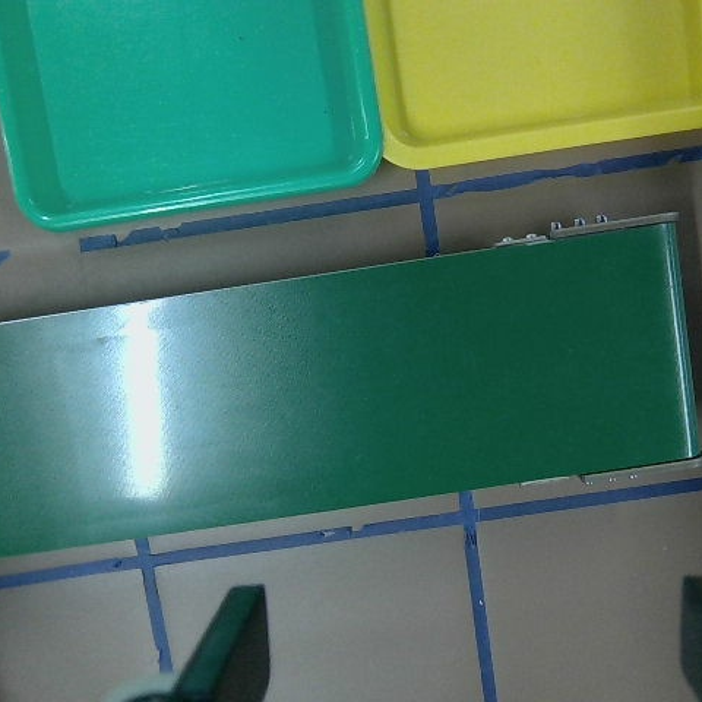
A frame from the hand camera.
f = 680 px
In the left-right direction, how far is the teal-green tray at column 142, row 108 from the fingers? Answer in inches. 8.1 left
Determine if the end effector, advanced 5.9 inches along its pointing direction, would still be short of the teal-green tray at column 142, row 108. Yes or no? yes
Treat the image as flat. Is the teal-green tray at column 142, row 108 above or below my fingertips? above
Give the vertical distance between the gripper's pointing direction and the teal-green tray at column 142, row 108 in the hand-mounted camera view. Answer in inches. 7.5 up
